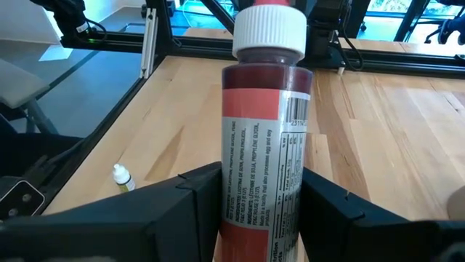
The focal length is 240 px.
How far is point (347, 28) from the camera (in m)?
0.772
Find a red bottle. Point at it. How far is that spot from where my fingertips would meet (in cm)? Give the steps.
Where the fingertips would meet: pixel (260, 171), depth ≈ 10.9 cm
Red bottle: pixel (267, 84), depth ≈ 7.3 cm
Forward = object depth − fingertip depth = 7.3 − 10.9 = -3.6 cm
Right of the fingertips ≈ -0.2 cm
Down from the fingertips ≈ -3.3 cm
Total distance = √(forward² + right² + down²) = √((-3.6)² + (-0.2)² + (-3.3)²) = 4.9 cm
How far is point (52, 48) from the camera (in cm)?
251.9
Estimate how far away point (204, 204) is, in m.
0.071
